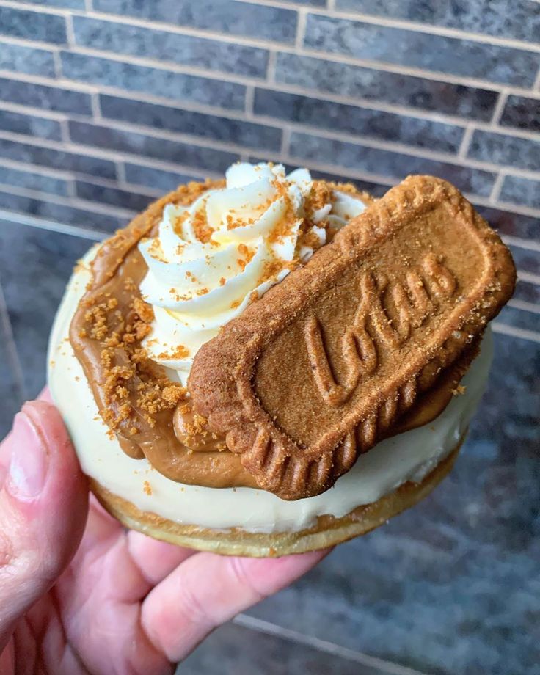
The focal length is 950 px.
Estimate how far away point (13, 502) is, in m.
0.18
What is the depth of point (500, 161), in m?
0.22
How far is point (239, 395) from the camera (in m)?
0.16
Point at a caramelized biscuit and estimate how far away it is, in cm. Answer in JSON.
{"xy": [353, 337], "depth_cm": 16.3}
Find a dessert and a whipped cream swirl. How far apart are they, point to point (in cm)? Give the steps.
Dessert: pixel (276, 358), depth ~ 16.1 cm
Whipped cream swirl: pixel (229, 253), depth ~ 17.4 cm
Offset across the image ~ 2.1 cm
Depth offset = 17.4 - 16.1 = 1.3 cm
Distance = sqrt(offset across the image**2 + depth offset**2) = sqrt(2.1**2 + 1.3**2) = 2.5 cm
